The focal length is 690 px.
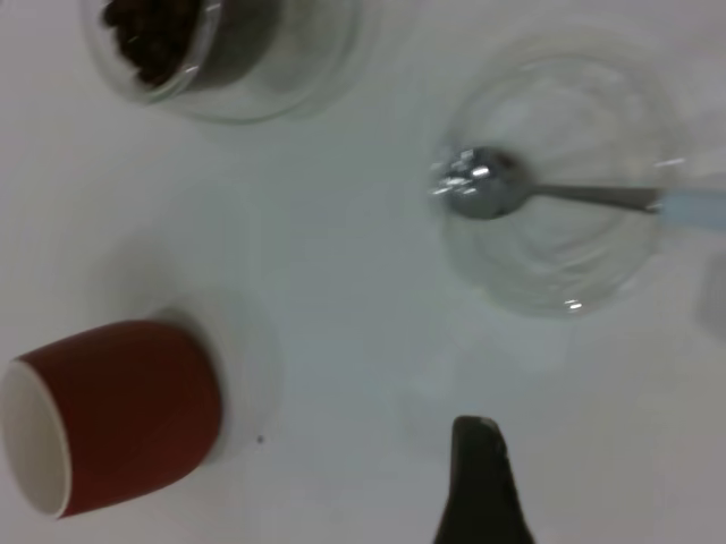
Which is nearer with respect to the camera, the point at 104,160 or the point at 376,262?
the point at 376,262

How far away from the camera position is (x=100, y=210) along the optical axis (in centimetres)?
44.1

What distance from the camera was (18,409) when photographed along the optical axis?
36.0cm

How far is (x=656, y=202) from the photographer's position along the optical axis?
0.735 ft

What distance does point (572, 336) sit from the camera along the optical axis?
248 millimetres

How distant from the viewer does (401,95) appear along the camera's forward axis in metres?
0.282

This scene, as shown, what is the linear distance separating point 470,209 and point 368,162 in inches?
2.14

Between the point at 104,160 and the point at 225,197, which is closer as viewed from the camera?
the point at 225,197

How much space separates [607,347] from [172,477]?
243mm

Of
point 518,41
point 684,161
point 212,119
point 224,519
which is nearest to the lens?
point 684,161

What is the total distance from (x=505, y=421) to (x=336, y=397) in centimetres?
9.0

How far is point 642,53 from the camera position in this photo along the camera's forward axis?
22.0cm

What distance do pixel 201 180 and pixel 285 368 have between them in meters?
0.112

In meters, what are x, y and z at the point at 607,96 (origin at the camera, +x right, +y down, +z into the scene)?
(0.082, -0.060, 0.229)

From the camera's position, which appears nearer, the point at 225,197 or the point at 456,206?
the point at 456,206

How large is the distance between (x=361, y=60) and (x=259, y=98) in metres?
0.065

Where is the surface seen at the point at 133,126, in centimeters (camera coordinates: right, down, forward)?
(-13.1, -8.9, 40.5)

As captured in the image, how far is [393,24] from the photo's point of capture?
0.280 m

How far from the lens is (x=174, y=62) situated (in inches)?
10.23

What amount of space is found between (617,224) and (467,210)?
0.188 ft

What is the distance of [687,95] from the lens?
213 mm

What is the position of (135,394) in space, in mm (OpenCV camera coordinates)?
(-110, 58, 345)

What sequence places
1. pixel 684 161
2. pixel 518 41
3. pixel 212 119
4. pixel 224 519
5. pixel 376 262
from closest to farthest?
pixel 684 161 < pixel 518 41 < pixel 376 262 < pixel 212 119 < pixel 224 519
